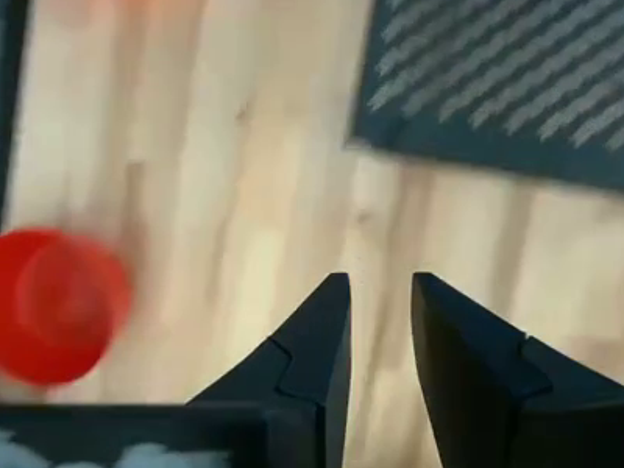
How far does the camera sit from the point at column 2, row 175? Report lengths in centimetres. Depth: 42.1 centimetres.
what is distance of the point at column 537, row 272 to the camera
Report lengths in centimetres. It's about 36.3 centimetres away.
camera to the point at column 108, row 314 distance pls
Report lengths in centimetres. Estimated at 41.7 centimetres.
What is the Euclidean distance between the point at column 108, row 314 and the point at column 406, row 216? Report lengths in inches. That's roughly 9.7 inches.
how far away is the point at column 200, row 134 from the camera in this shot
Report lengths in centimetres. Depth: 39.2 centimetres.
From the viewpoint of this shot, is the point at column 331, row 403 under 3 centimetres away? No
